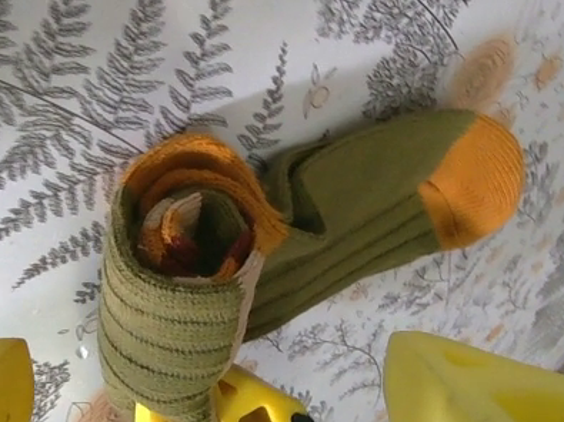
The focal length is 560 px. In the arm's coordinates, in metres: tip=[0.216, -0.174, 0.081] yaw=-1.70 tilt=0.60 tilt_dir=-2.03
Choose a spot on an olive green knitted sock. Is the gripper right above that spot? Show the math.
Olive green knitted sock: pixel (337, 203)
Going straight down, the gripper lands at: (57, 161)
Offset right in the picture ≈ 0.092 m
Offset up in the picture ≈ -0.049 m
Picture right, in the arm's axes = (cos(yaw), sin(yaw)) = (cos(-1.70), sin(-1.70)) = (-0.129, -0.992)
Picture up, in the arm's axes = (-sin(yaw), cos(yaw)) = (0.992, -0.129)
Move = offset right × picture right + offset up × picture up = 0.092 × (-0.129, -0.992) + (-0.049) × (0.992, -0.129) = (-0.060, -0.085) m
Goal = tip + move = (0.216, -0.174) + (-0.060, -0.085) = (0.156, -0.259) m
Length of the move = √((-0.060)² + (-0.085)²) = 0.104 m
Lined up (within 0.02 m)? 0.104 ≥ 0.02, so no
